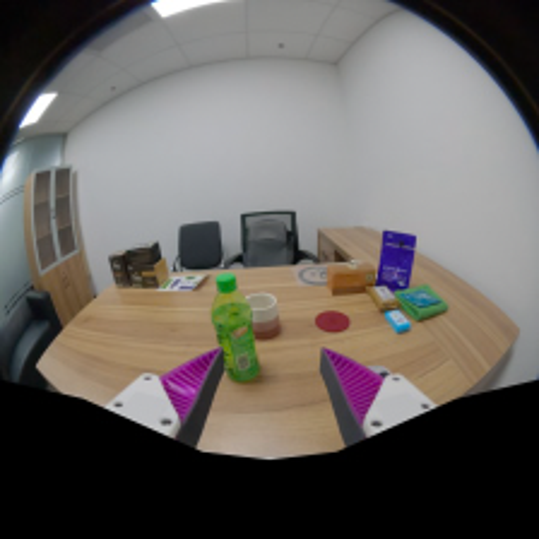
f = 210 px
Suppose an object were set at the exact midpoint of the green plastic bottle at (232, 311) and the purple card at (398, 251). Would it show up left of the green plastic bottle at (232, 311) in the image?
no

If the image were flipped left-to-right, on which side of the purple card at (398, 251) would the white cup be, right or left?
right

